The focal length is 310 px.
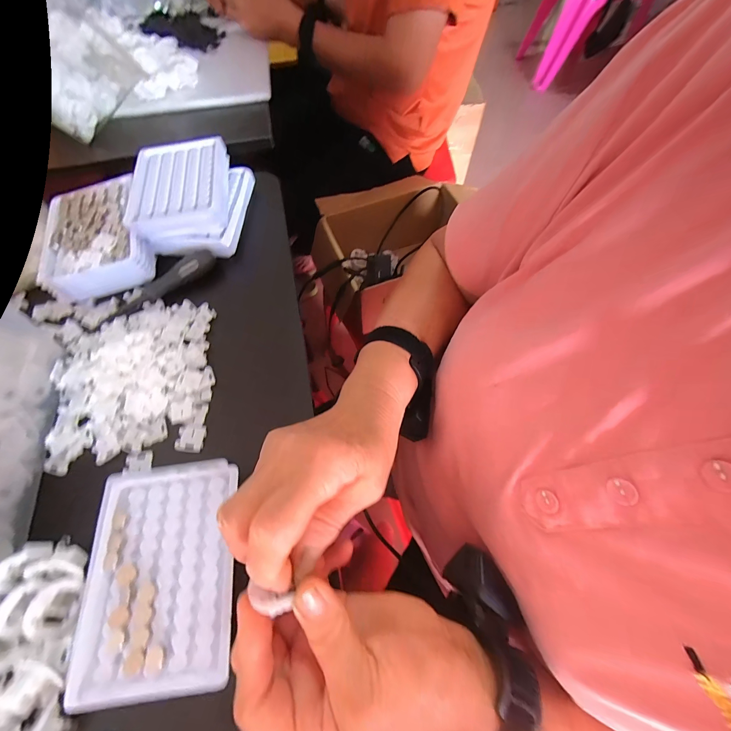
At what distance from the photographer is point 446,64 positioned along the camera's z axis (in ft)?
2.05

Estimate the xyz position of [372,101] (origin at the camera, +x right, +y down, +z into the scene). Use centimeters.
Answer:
(1.4, -52.5, 61.4)

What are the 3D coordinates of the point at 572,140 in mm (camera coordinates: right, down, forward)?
(122, -133, 183)

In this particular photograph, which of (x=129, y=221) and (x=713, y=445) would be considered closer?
(x=713, y=445)

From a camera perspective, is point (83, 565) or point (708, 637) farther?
point (83, 565)

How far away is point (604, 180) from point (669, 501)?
0.16 meters

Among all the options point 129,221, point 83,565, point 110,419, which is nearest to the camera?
point 83,565

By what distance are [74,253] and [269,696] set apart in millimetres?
401

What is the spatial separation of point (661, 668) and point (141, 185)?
1.832ft

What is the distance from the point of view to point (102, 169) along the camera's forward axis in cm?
47.3

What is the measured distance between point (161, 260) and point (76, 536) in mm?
301

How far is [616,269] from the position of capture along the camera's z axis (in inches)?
6.23

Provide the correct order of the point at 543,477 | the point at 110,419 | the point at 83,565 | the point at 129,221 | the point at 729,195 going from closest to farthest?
the point at 729,195 < the point at 543,477 < the point at 83,565 < the point at 110,419 < the point at 129,221

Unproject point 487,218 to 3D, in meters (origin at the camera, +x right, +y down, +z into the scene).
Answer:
(0.102, -0.122, 0.256)

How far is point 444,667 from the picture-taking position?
0.17 m

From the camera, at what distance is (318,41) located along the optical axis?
1.743ft

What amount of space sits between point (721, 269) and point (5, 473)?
1.467ft

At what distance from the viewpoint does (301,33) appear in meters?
0.53

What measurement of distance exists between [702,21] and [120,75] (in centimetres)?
70.5

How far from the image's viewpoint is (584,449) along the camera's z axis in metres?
0.17

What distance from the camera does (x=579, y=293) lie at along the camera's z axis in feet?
0.57

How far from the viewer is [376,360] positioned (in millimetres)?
257

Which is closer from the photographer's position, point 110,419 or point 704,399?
point 704,399
